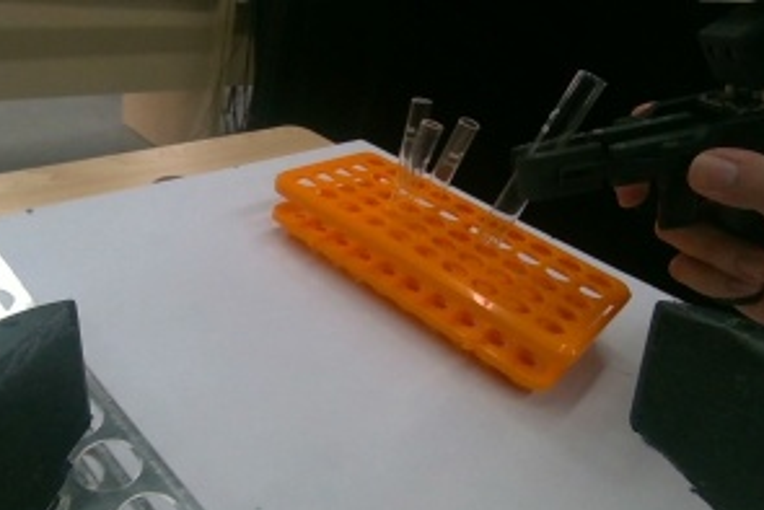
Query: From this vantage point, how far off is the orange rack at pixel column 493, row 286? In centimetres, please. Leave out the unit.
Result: 35.6
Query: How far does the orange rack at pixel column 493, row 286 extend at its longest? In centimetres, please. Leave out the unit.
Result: 24.2
